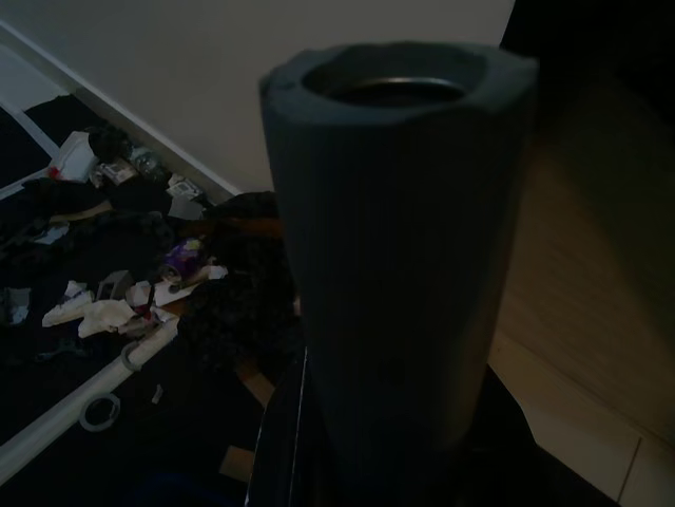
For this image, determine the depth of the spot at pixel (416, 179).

47 mm.

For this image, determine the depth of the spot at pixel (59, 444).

436 mm.

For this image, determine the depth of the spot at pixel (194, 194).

639 mm.

